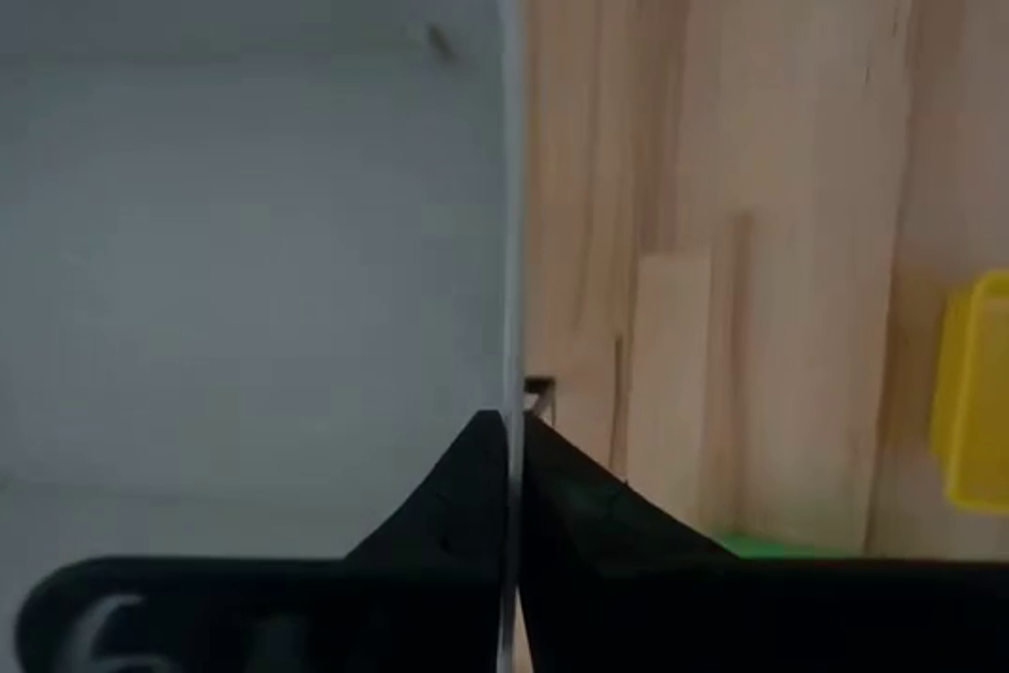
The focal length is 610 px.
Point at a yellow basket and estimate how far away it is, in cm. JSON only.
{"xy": [994, 396], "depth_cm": 32.4}
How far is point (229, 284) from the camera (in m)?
0.185
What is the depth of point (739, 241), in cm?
35.0
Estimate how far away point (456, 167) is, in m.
0.171
